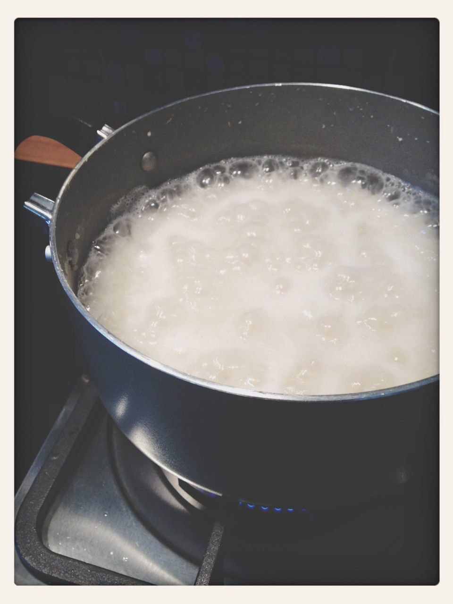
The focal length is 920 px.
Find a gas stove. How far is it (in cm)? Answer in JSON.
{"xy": [196, 526], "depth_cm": 55.0}
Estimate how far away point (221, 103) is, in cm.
58.2
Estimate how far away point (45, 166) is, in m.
0.613
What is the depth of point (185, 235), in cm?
60.2
